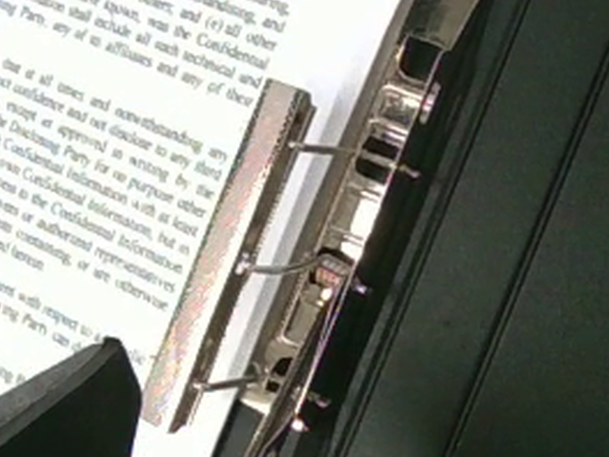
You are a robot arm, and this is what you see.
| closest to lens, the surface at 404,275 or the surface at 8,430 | The surface at 8,430. |
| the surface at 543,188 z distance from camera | 18.7 cm. |
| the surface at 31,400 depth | 12.0 cm. |
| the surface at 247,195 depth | 18.8 cm. |
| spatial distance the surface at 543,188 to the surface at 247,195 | 5.6 cm. |
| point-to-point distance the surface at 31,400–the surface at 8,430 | 1.1 cm. |
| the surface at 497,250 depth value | 18.9 cm. |
